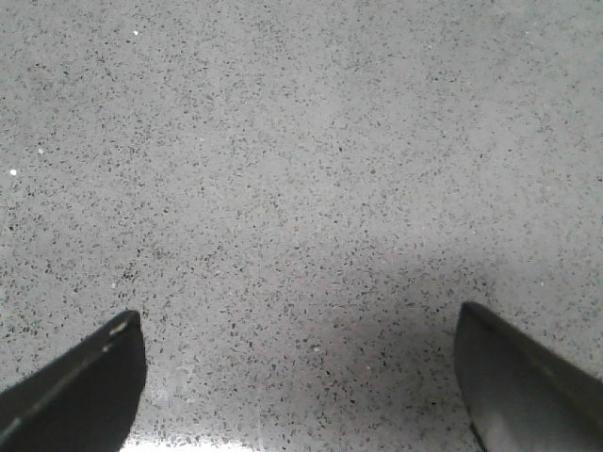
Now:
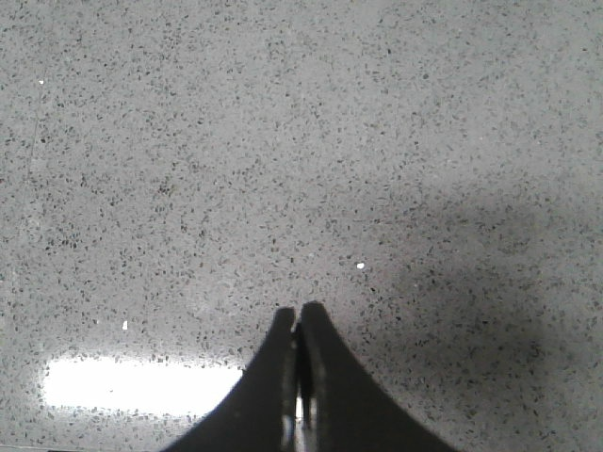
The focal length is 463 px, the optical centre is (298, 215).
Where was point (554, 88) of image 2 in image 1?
[485, 183]
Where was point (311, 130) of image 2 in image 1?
[270, 219]
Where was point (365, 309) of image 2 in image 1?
[320, 393]
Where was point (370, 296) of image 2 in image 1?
[326, 379]
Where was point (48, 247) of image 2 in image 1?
[8, 334]
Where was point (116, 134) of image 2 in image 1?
[83, 222]
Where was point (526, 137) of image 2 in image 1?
[463, 226]
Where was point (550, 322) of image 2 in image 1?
hidden
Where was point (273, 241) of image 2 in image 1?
[233, 325]
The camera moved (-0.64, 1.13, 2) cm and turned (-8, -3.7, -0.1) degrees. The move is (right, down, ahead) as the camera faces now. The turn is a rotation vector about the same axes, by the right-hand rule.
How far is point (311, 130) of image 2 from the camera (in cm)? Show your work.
Same point in image 1: (270, 219)
Lens distortion: small
Without the rotation = (270, 219) rotated by (8, 3.7, 0.1) degrees = (300, 154)
Disparity in y = 154 - 130 = 24 px
Pixels from centre = 154 - 215 = -61 px
Depth = (focal length · move down - pixels from centre · move ahead) / disparity = (463 · 1.13 - (-61) · 2) / 24 = (523.19 - (-122)) / 24 = 645.19 / 24 = 26.9 cm
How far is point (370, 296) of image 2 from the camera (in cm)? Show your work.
Same point in image 1: (326, 379)
Lens distortion: small
Without the rotation = (326, 379) rotated by (8, 3.7, 0.1) degrees = (354, 310)
Disparity in x = 354 - 370 = -16 px
Pixels from centre = 354 - 298 = 56 px
Depth = (focal length · move right - pixels from centre · move ahead) / disparity = (463 · (-0.64) - 56 · 2) / (-16) = (-296.32 - 112) / (-16) = -408.32 / (-16) = 25.5 cm
